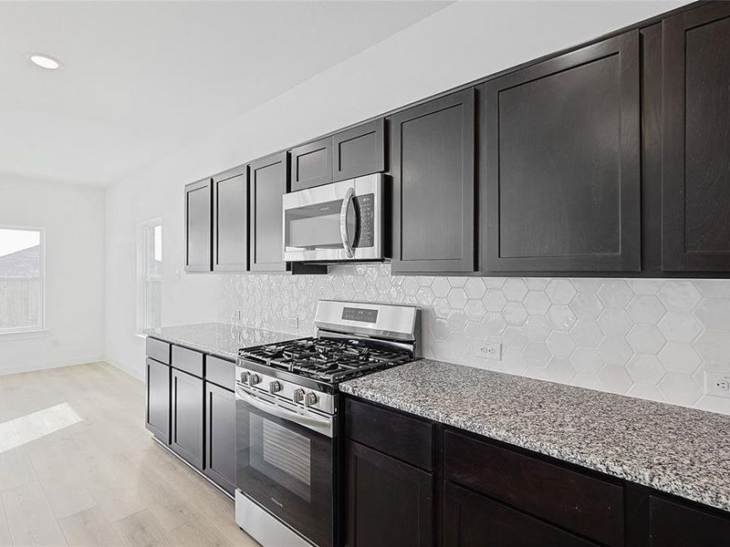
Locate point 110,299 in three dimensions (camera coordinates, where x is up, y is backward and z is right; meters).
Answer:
(-0.40, -6.61, -3.95)

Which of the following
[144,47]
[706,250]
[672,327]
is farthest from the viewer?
[144,47]

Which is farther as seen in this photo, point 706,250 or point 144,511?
point 144,511

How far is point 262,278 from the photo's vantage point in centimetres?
364

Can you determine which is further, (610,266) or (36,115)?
(36,115)

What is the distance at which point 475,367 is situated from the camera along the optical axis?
219cm

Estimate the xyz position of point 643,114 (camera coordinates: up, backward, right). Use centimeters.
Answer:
(51, -140, 89)

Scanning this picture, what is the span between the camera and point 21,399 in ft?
15.7

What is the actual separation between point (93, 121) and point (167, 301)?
2063mm

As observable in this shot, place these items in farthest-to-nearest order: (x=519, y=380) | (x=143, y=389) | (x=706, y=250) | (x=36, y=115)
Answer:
1. (x=143, y=389)
2. (x=36, y=115)
3. (x=519, y=380)
4. (x=706, y=250)

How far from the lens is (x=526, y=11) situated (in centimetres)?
199

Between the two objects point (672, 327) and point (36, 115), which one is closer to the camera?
point (672, 327)

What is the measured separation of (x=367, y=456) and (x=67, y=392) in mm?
4903

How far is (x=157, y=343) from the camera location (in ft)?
11.3

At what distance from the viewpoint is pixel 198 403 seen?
2934mm

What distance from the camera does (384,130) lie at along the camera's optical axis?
2.19 meters

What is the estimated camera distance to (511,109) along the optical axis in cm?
172

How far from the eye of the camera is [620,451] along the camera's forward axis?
4.01 feet

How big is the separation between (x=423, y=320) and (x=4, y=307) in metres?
6.44

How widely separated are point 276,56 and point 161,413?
2829 mm

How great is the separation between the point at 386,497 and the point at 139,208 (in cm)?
536

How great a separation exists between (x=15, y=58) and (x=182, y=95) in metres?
1.04

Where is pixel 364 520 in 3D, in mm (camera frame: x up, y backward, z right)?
(-1045, -1825, -3)
